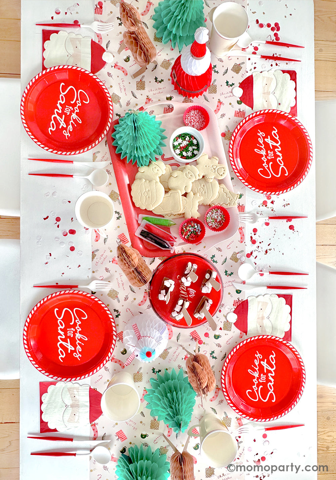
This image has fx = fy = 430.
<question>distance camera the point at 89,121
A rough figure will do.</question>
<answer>1074 mm</answer>
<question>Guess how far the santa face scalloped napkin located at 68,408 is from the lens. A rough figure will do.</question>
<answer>1057 mm</answer>
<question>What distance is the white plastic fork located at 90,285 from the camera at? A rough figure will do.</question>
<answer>1065 mm</answer>
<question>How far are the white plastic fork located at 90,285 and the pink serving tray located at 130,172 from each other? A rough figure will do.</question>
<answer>301 mm</answer>
